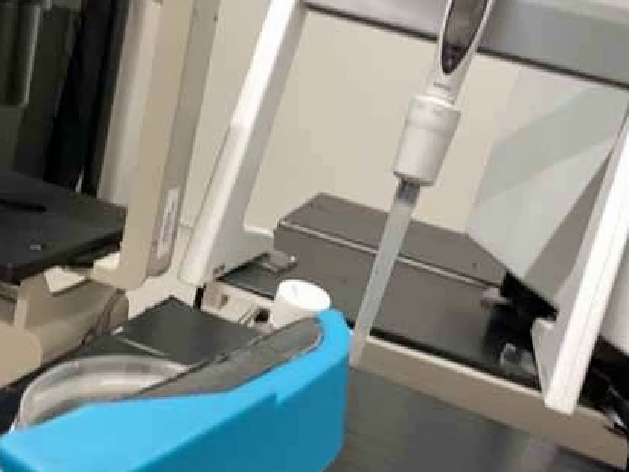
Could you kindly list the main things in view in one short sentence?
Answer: There is a pipette, a clear round dish, a blue plastic piece with a grey pad, a small white round-topped object, and some white, beige and dark equipment.
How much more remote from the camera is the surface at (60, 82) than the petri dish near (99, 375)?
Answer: 0.950 m
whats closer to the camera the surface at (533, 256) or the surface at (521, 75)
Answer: The surface at (533, 256)
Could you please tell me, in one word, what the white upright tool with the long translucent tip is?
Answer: Pipette
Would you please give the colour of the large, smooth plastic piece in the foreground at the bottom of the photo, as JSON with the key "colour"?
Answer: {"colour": "blue"}
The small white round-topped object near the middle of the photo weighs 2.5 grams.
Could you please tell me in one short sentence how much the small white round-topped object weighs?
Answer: The small white round-topped object weighs 2.5 grams.
